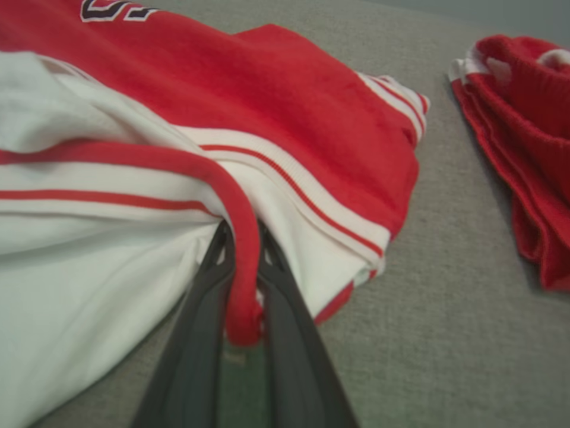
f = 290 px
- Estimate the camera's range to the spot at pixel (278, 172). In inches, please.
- 4.6 inches
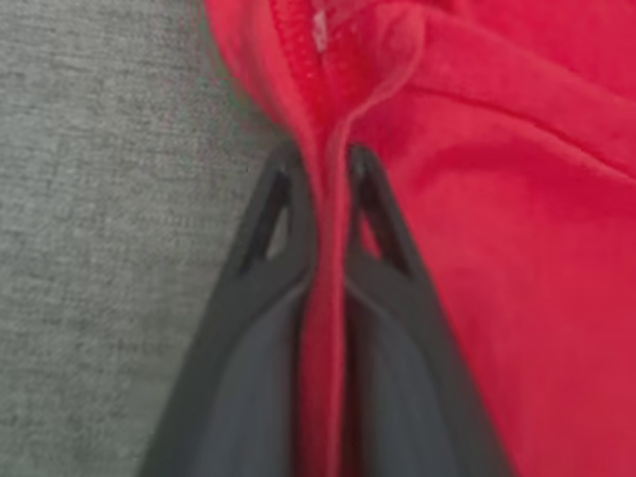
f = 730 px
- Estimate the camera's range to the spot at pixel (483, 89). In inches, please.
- 5.3 inches
